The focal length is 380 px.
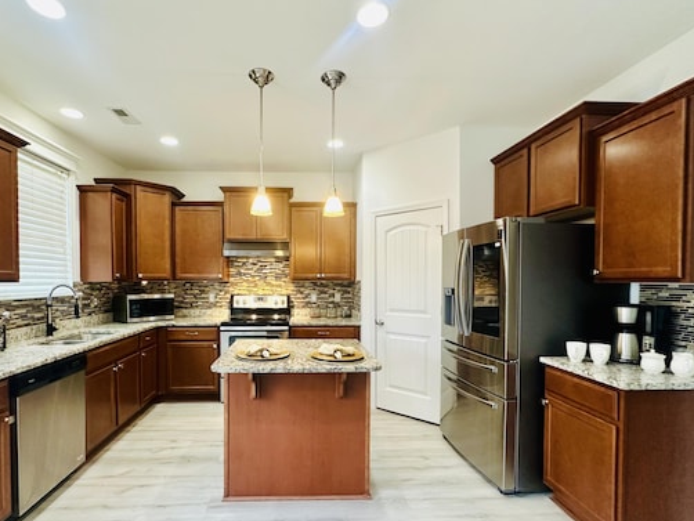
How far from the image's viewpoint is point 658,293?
8.15 ft

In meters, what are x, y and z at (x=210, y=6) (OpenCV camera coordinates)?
(-0.70, -1.28, 1.95)

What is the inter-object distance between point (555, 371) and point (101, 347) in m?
3.26

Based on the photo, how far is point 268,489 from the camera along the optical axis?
227 cm

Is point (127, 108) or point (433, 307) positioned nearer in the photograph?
point (127, 108)

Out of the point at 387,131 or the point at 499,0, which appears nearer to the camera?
the point at 499,0

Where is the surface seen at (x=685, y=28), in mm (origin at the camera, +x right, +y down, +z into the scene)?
(1832, -1258, 2377)

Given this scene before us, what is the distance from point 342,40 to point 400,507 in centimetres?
281

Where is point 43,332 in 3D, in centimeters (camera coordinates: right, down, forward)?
(-260, 62, 294)

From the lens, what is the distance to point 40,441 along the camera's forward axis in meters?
2.03

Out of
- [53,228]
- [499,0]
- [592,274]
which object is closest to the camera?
[499,0]

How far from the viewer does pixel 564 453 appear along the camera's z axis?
2.29 meters

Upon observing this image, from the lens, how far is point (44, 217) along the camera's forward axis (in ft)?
10.4

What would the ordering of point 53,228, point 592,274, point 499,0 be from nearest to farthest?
point 499,0, point 592,274, point 53,228

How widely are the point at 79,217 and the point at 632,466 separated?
4.65 m

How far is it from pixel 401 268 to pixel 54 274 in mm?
3323

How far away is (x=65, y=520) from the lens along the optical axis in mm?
1930

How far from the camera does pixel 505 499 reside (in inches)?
95.7

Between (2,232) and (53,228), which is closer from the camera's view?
(2,232)

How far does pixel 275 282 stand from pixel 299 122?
2.10 metres

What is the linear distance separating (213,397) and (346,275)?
210 cm

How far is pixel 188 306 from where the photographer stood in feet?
15.3

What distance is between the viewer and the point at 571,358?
7.77 ft
